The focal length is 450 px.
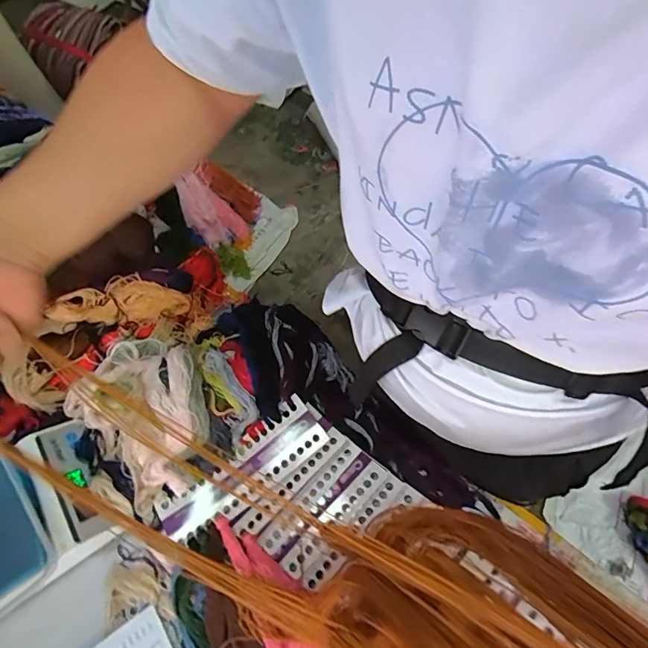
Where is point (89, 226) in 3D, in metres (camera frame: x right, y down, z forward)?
(-0.189, -0.078, 0.360)

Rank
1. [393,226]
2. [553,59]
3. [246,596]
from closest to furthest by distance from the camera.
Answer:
[553,59]
[393,226]
[246,596]

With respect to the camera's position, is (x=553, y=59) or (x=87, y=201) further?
(x=87, y=201)

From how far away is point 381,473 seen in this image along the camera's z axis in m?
0.585

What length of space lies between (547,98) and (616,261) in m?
0.078

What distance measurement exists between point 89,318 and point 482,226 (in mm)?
659

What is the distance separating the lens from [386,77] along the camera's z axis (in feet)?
0.700

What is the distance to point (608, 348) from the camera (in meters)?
0.268

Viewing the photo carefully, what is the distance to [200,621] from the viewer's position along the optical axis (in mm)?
547

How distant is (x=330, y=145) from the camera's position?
1853mm

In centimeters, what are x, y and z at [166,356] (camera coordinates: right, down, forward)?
(-24.7, 5.1, 70.0)

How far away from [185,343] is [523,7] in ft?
2.202

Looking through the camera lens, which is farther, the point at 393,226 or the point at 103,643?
the point at 103,643

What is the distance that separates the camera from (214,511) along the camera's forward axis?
1.927 ft

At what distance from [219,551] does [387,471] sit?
234mm

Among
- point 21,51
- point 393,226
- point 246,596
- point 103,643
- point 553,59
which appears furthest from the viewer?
point 21,51

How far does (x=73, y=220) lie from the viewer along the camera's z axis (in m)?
0.351

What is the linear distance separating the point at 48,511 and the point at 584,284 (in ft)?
2.147

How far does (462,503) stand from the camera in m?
0.605

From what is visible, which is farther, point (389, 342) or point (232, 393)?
point (232, 393)

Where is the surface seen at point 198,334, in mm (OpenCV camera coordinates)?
(-215, 18, 765)

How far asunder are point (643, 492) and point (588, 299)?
1.256 meters

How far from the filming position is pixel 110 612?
22.87 inches
